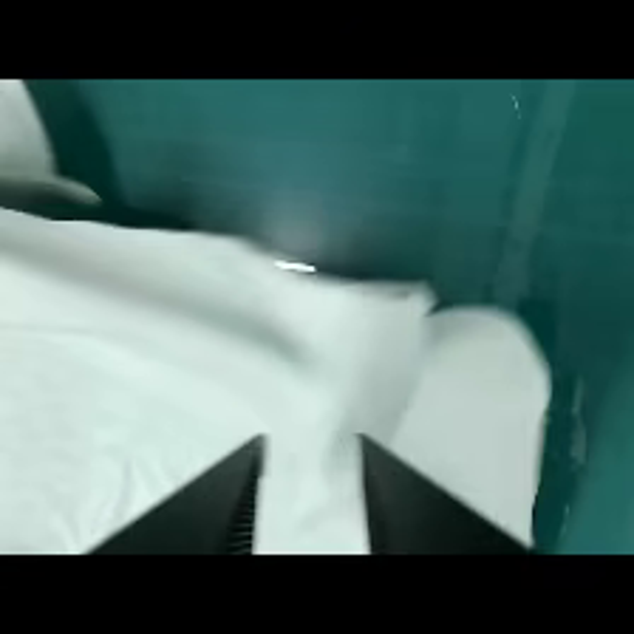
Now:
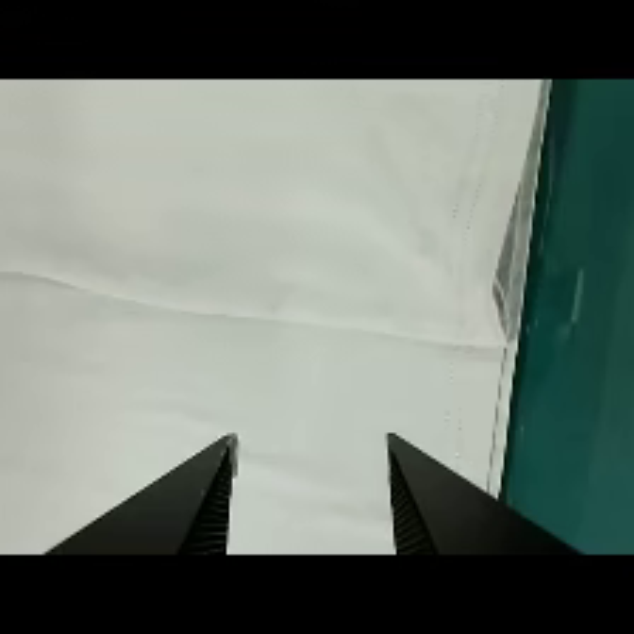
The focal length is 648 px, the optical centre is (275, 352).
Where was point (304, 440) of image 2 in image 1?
out of view
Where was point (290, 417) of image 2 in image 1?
out of view
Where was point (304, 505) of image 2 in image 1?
out of view
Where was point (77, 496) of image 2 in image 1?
out of view
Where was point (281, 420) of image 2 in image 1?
out of view
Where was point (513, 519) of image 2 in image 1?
on the gripper
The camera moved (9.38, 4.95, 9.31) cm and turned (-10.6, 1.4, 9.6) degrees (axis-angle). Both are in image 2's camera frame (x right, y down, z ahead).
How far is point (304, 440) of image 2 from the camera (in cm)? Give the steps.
Same point in image 1: out of view, so can't triangulate
Depth by eye ≈ 31.4 cm
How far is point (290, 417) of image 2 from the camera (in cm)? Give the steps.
Same point in image 1: out of view, so can't triangulate
Depth by eye ≈ 31.2 cm
